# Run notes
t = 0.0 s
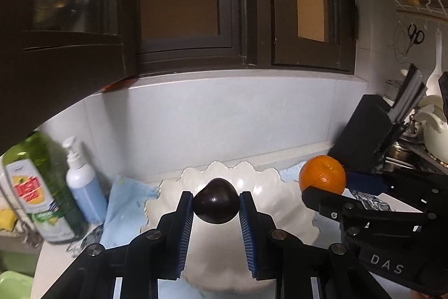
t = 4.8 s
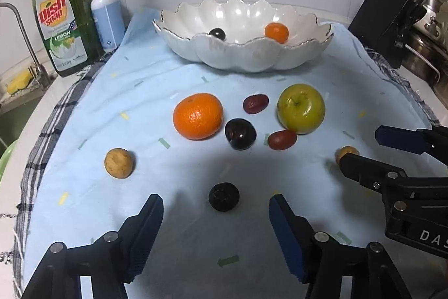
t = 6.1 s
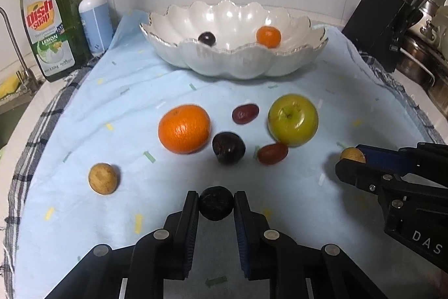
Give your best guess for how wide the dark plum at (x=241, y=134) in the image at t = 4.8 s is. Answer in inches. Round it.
1
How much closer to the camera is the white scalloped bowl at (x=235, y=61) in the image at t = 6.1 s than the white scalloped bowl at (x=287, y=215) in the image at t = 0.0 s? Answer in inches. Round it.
6
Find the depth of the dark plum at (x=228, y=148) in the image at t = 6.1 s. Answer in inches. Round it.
6
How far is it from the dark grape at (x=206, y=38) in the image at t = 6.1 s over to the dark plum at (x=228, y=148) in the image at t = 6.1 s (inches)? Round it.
9
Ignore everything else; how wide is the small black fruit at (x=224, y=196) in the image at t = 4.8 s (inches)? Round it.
1
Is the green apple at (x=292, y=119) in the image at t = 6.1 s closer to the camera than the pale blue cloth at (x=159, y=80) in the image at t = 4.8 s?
yep
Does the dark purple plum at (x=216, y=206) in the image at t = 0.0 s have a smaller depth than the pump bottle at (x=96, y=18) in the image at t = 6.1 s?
yep
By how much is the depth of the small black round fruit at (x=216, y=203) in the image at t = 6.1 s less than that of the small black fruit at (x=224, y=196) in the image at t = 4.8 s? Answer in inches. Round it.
1
